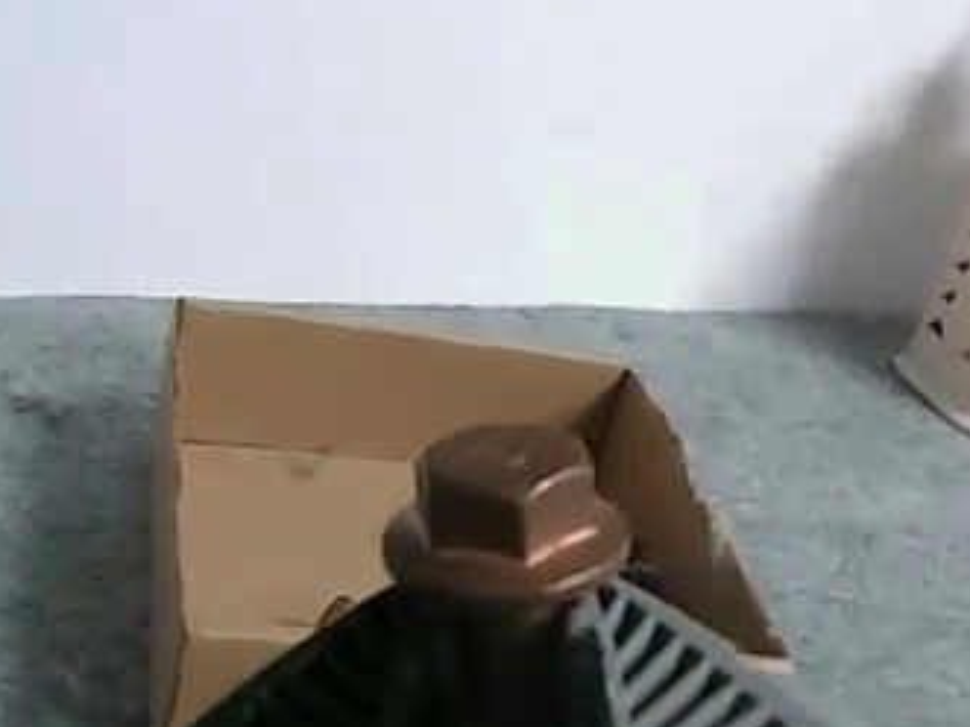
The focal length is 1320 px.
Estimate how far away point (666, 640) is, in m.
0.11
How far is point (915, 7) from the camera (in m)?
0.60
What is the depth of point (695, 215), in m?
0.61
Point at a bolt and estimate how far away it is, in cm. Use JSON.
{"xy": [508, 517], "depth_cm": 10.6}
